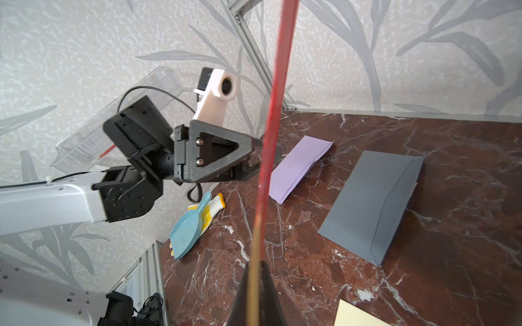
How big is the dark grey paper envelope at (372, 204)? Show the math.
Real size ≈ 21.8 cm
Edge pixels: (348, 249), (400, 155)
Size in pixels = √((400 − 348)² + (249 − 155)²) = 107 px
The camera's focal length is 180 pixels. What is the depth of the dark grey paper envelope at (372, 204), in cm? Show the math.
Distance from the camera = focal length × real size ÷ size in pixels = 180 × 21.8 ÷ 107 = 36.7 cm
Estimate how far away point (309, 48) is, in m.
0.54
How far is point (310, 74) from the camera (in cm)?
60.7
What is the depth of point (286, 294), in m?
0.34
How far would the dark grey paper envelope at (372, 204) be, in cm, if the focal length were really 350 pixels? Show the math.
Distance from the camera = focal length × real size ÷ size in pixels = 350 × 21.8 ÷ 107 = 71.3 cm
